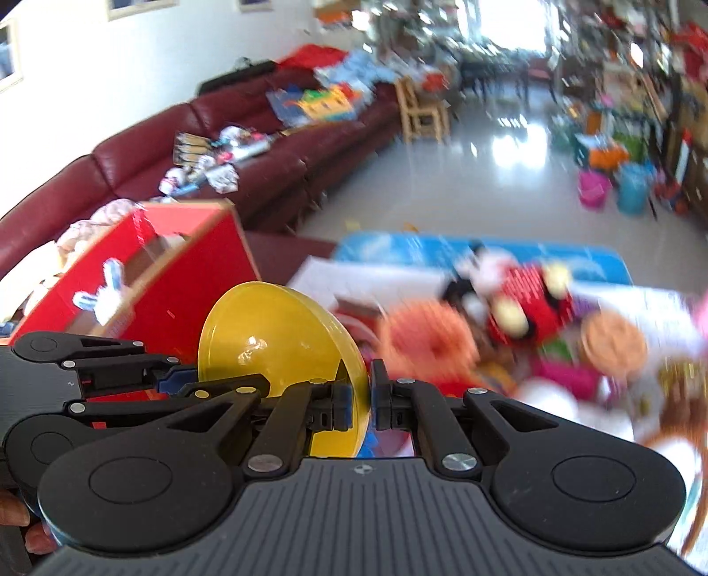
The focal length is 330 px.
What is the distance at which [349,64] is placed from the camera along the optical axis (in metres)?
2.258

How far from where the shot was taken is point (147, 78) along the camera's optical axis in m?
1.388

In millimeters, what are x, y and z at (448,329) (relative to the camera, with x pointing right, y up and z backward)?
(83, -42, -324)

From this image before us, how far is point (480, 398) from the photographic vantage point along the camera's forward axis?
0.271ft

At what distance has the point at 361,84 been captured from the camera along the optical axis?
6.920 ft

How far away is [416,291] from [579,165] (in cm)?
217.4

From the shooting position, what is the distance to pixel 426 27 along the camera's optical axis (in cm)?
396.9

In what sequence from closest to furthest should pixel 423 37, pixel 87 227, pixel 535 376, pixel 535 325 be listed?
1. pixel 535 376
2. pixel 535 325
3. pixel 87 227
4. pixel 423 37

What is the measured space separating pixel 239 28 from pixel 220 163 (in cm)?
143.8

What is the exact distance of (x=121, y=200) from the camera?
1.221 metres

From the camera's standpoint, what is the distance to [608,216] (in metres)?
1.420

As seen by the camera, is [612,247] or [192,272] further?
[612,247]

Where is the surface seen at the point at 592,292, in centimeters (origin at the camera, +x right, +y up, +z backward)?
(34.9, -0.7, -42.3)

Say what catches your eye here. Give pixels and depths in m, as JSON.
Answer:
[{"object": "round biscuit-like toy", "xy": [613, 341], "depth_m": 0.335}, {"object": "dark red sofa", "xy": [274, 171], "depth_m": 1.463}, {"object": "orange plush", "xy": [425, 341], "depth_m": 0.329}]

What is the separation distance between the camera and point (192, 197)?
128.4 cm

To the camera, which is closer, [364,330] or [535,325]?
[535,325]

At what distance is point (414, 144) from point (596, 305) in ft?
8.330

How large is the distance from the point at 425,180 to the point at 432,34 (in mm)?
3857
